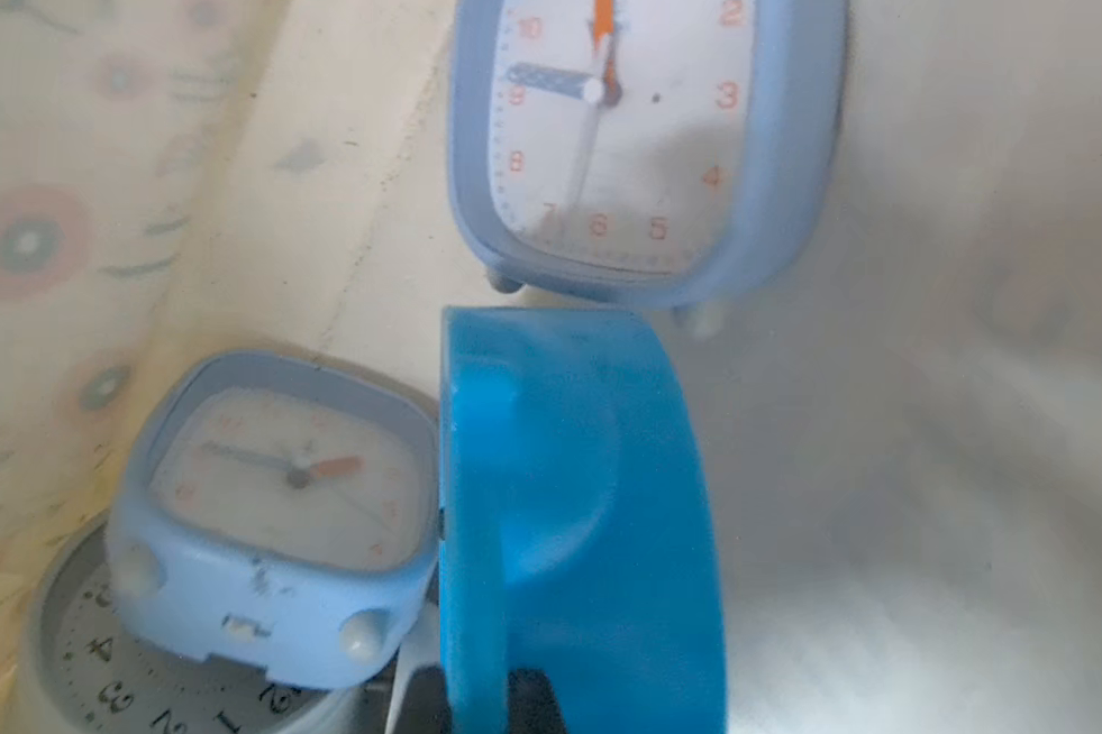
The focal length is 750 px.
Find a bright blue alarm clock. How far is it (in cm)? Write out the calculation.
Pixel: (650, 33)
Endpoints: (453, 53), (838, 99)
Size in the image = √((838 - 453)² + (99 - 53)²) = 388 px
True size ≈ 9.7 cm
Depth = focal length × true size / size in the image = 750 × 9.7 / 388 = 18.7 cm
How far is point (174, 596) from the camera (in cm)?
19.2
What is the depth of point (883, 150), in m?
0.171
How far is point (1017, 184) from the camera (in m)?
0.149
